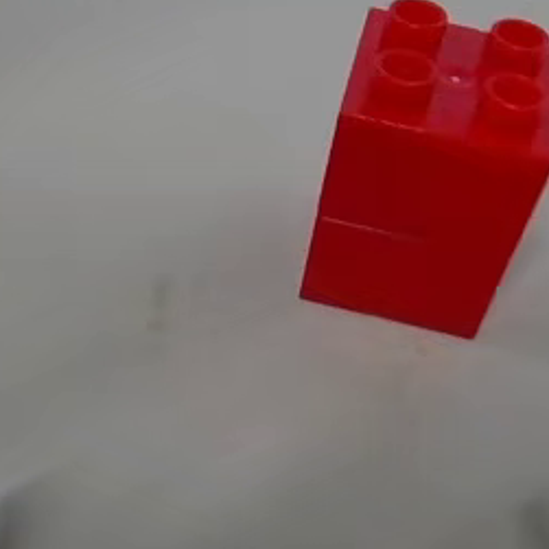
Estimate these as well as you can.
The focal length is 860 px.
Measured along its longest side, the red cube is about 4.7 centimetres.
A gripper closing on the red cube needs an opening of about 3.0 centimetres.
